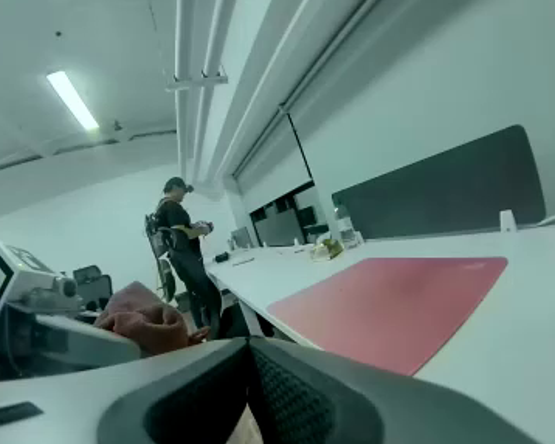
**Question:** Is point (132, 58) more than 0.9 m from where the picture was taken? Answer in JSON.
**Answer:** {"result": true}

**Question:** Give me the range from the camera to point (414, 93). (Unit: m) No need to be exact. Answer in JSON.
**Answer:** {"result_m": 0.8}

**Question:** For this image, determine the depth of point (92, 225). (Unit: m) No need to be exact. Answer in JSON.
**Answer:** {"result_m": 3.2}

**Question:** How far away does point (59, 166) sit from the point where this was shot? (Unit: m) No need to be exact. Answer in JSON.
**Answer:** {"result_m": 3.0}

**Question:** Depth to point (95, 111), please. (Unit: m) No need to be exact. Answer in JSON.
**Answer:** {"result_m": 2.6}

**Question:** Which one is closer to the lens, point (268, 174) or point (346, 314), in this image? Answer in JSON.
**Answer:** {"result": "point (346, 314)"}

